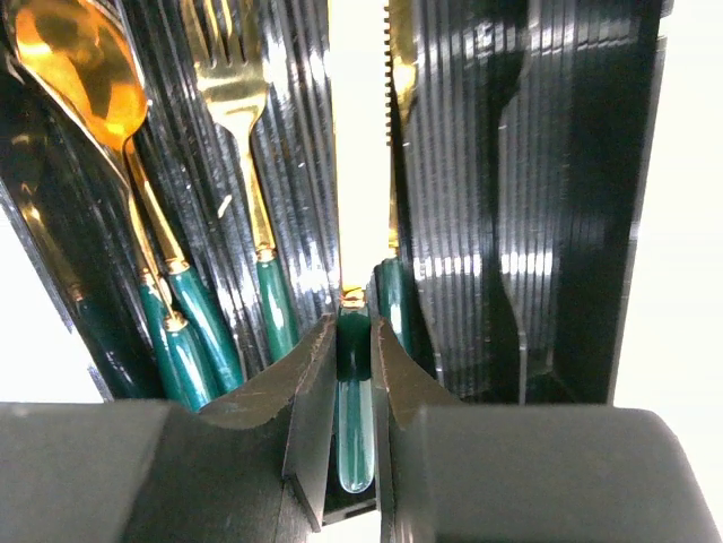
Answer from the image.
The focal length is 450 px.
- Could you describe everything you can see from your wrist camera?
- I see a black, ribbed cutlery organiser on a bright white surface, holding gold-coloured cutlery with green handles. There are spoons and a fork on the left, and some compartments on the right look empty. My grey gripper fingers are closed around the green handle of a knife.
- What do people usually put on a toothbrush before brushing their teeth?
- Toothpaste
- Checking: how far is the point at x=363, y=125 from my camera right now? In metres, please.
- 0.115 m.
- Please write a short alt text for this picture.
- Gripper holding a green-handled knife over a cutlery tray
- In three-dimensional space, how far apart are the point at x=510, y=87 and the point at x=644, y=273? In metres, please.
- 0.155 m.
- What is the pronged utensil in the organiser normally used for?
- It is normally used for picking up pieces of food and eating them.
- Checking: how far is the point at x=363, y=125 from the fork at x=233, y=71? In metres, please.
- 0.075 m.
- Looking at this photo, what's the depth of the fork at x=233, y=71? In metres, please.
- 0.161 m.
